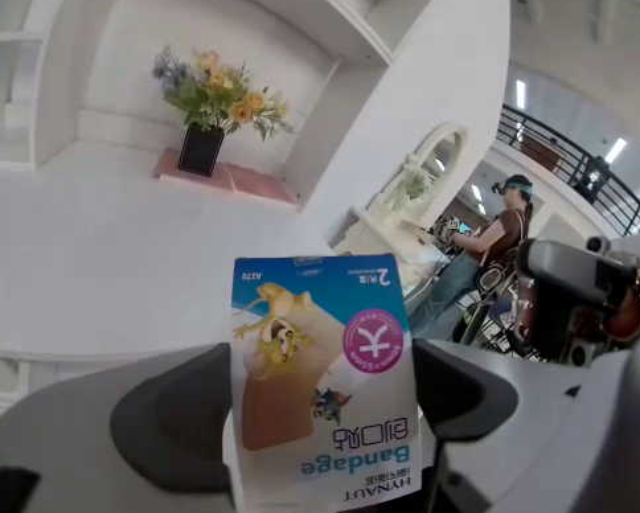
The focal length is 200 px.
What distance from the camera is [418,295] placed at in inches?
68.48

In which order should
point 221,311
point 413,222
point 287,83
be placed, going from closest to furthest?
1. point 221,311
2. point 287,83
3. point 413,222

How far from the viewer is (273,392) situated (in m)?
0.08

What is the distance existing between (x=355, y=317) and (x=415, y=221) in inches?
62.40

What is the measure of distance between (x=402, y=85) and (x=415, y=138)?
34.8cm

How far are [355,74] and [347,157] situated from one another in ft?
1.28

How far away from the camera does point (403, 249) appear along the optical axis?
99.3 centimetres

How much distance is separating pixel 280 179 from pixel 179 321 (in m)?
0.65

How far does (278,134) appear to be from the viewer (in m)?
0.63

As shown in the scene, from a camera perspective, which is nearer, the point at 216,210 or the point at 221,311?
the point at 221,311

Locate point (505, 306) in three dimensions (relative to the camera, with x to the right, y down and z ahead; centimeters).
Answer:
(314.4, 86.9, 258.6)

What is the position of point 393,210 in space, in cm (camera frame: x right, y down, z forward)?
(43.8, -27.3, 112.9)

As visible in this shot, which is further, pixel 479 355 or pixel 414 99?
pixel 414 99

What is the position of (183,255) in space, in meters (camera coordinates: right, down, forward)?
(-0.212, 0.000, 0.276)

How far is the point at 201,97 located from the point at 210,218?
0.806ft

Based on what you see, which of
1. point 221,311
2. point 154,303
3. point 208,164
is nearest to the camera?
point 154,303

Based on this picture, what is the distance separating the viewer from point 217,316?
23.9 cm

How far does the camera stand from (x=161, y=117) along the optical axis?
0.40m

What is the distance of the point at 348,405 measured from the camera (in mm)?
76

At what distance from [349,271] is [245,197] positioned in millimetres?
494

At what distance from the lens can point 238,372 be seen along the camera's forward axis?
81mm

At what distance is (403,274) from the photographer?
3.291ft

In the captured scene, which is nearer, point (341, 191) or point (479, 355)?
point (479, 355)
